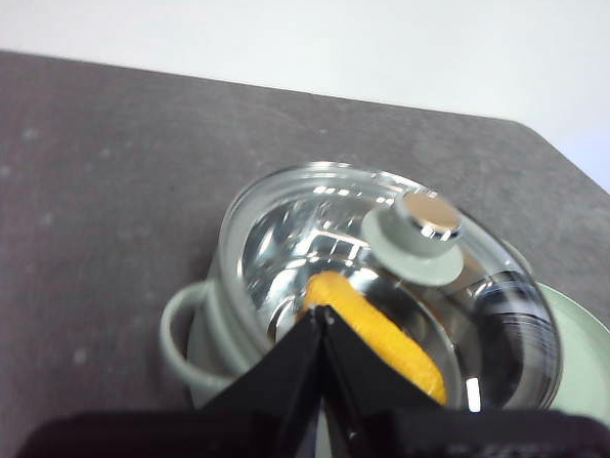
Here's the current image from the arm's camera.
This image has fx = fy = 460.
point (x=428, y=48) depth estimate: 85 cm
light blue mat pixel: Not found
viewer distance to the corn: 34 cm
point (x=223, y=279) to point (x=159, y=15) dist: 55 cm
